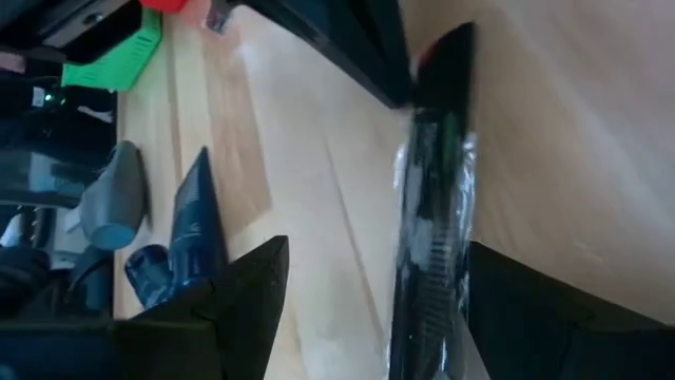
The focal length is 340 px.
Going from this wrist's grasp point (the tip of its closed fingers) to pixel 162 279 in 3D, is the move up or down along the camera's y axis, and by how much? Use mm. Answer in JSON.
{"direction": "down", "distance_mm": 32}

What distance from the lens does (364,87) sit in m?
0.122

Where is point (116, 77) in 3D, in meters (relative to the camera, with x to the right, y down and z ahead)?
(-0.230, -0.118, 0.353)

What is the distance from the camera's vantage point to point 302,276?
15.0 centimetres

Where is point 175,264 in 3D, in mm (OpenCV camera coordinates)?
(-85, 39, 180)

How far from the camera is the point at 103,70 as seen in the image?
0.340 metres

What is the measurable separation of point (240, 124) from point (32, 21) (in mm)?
115

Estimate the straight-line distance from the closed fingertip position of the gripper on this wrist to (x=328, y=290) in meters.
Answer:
0.039

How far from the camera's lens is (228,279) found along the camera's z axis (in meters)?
0.074

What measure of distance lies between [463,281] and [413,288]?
0.017 metres

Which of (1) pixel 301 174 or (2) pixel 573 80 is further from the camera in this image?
(1) pixel 301 174

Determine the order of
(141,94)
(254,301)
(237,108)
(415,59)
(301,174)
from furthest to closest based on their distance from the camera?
(141,94)
(237,108)
(301,174)
(415,59)
(254,301)

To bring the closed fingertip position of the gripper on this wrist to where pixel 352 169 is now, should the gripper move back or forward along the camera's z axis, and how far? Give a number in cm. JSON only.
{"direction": "forward", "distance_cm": 3.0}

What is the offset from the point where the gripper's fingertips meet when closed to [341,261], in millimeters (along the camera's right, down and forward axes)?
(-9, 9, 27)

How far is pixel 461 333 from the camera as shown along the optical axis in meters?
0.100

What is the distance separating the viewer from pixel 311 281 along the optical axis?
0.146m

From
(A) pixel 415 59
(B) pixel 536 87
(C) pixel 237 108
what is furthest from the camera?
(C) pixel 237 108

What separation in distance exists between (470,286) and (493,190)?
29mm

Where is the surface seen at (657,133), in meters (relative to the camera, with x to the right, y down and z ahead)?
(0.074, -0.013, 0.079)

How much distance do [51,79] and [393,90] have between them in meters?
0.680

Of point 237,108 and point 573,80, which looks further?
point 237,108

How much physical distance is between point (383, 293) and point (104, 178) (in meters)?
0.245

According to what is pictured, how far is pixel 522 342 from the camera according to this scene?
0.234ft

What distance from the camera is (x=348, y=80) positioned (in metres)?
0.148

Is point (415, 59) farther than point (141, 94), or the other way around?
point (141, 94)

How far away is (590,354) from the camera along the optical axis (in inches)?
2.16

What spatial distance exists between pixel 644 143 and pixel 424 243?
0.196 feet
